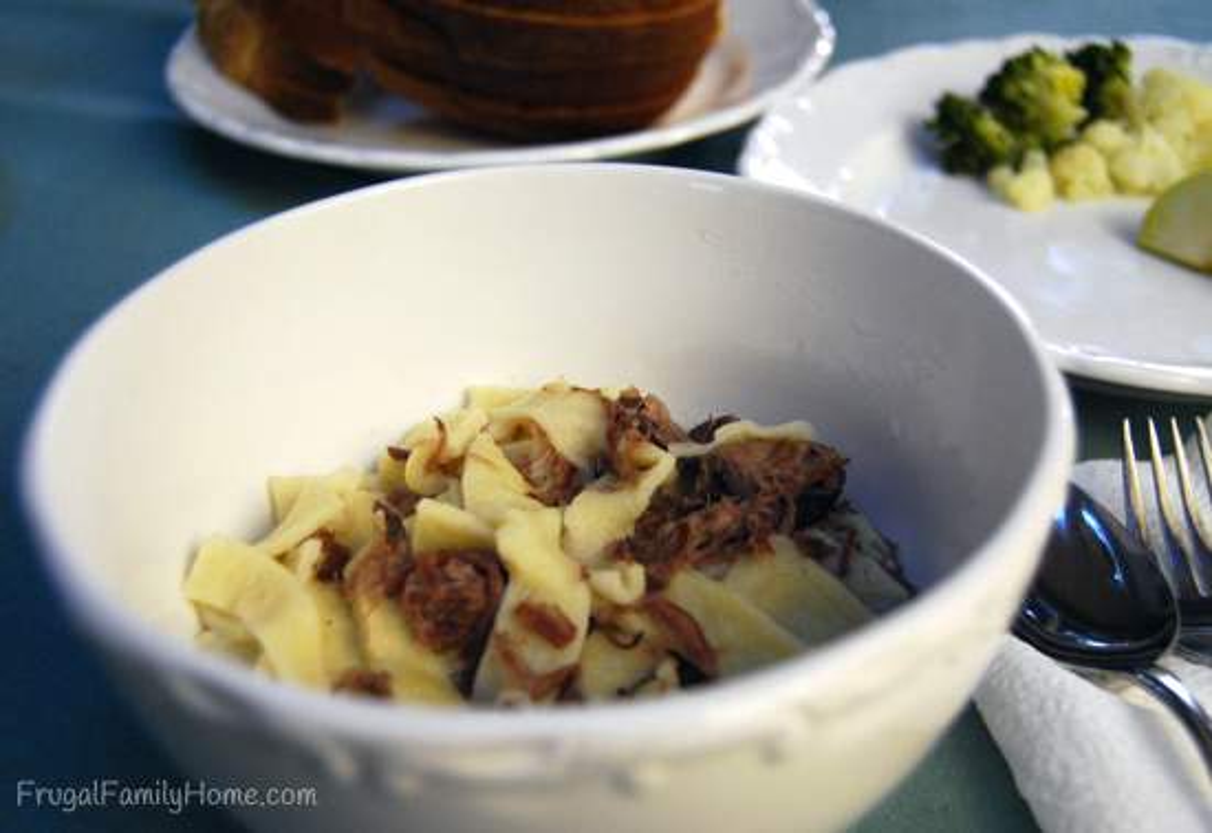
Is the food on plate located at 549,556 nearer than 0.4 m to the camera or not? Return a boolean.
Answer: true
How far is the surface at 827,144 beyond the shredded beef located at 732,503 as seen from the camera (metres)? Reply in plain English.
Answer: About 0.203 m.
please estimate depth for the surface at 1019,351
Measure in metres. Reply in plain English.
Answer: 0.263 m.
